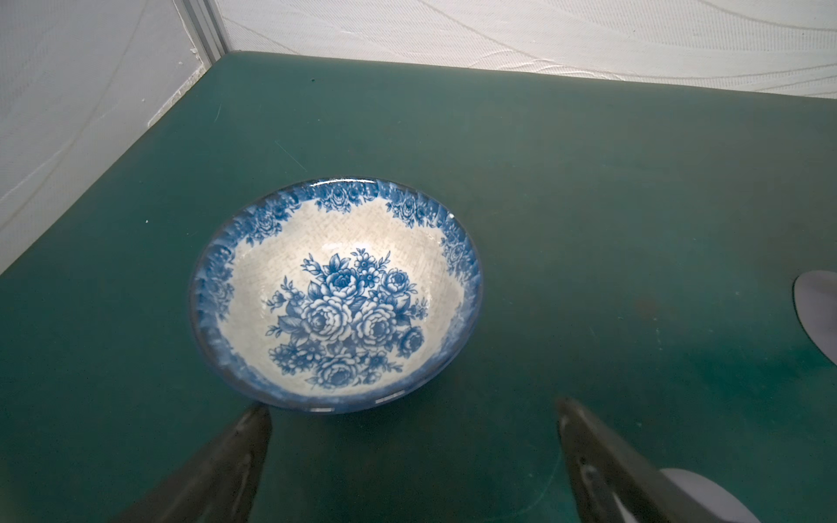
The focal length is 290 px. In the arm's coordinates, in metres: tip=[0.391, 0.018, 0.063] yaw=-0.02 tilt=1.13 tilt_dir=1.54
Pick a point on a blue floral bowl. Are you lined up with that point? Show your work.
Blue floral bowl: pixel (334, 295)
Spot straight below the gripper: (411, 443)
Error right in the image ≈ -0.044 m
Error up in the image ≈ 0.068 m
Image right, in the arm's axes = (cos(yaw), sin(yaw)) = (cos(-0.02), sin(-0.02)) = (1.000, -0.020)
Image up, in the arm's axes = (-sin(yaw), cos(yaw)) = (0.020, 1.000)
Move = error right · image right + error up · image up = -0.044 · (1.000, -0.020) + 0.068 · (0.020, 1.000) = (-0.043, 0.069) m
Target = tip + move = (0.391, 0.018) + (-0.043, 0.069) = (0.348, 0.087) m
Distance to move = √((-0.043)² + 0.069²) = 0.081 m
Lined up (within 0.02 m)? 0.081 ≥ 0.02, so no
